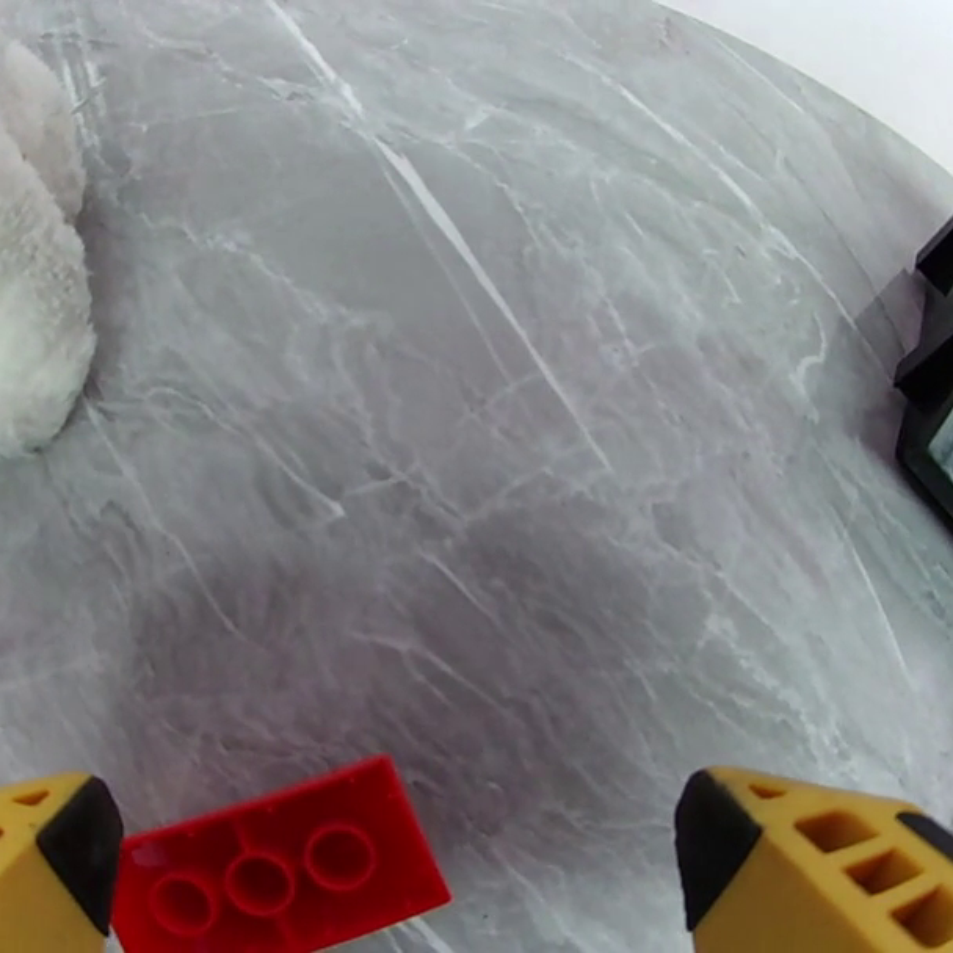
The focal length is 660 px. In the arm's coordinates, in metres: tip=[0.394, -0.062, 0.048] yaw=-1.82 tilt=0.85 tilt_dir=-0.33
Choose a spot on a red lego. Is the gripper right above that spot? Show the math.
Red lego: pixel (317, 866)
Going straight down, the gripper lands at: (401, 802)
Gap right in the image ≈ -0.015 m
Gap up in the image ≈ -0.013 m
Image right, in the arm's axes = (cos(yaw), sin(yaw)) = (cos(-1.82), sin(-1.82)) = (-0.247, -0.969)
Image up, in the arm's axes = (-sin(yaw), cos(yaw)) = (0.969, -0.247)
Move = gap right * image right + gap up * image up = -0.015 * (-0.247, -0.969) + (-0.013) * (0.969, -0.247) = (-0.009, 0.018) m
Target = tip + move = (0.394, -0.062) + (-0.009, 0.018) = (0.385, -0.044) m
Length of the move = sqrt((-0.009)^2 + 0.018^2) = 0.02012 m
Lined up (within 0.02 m)? 0.02012 >= 0.02, so no
